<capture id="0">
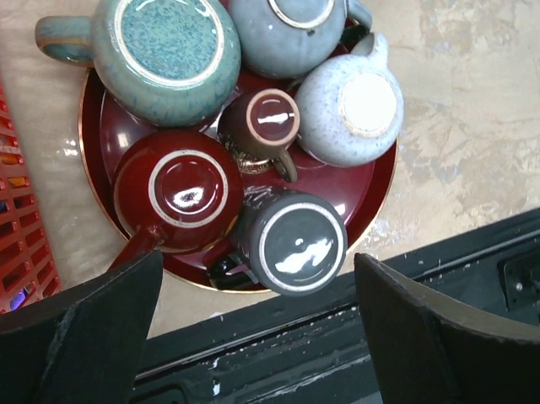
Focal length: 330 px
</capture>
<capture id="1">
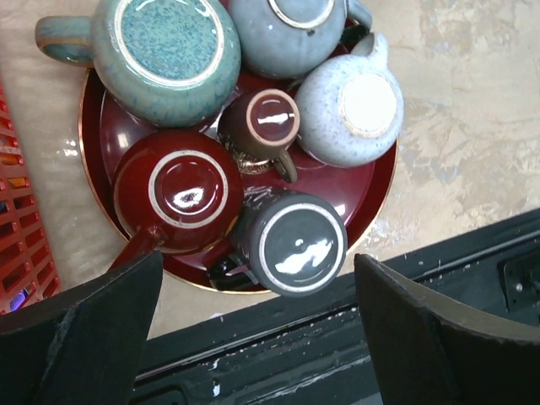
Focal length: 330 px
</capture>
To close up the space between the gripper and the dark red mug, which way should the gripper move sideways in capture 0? Left.
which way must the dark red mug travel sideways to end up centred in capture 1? Right.
